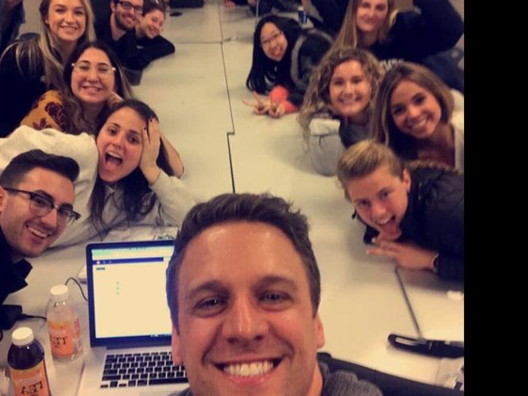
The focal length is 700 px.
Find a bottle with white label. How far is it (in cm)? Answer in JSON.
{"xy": [62, 325], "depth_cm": 138.0}
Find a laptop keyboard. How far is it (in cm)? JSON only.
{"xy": [141, 370], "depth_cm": 137.8}
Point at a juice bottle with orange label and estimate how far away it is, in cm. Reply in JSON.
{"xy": [28, 371], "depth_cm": 128.7}
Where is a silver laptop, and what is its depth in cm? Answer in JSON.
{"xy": [126, 337], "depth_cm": 140.9}
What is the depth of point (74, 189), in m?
1.493
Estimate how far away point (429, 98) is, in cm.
142.2
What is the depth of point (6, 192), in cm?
142.6
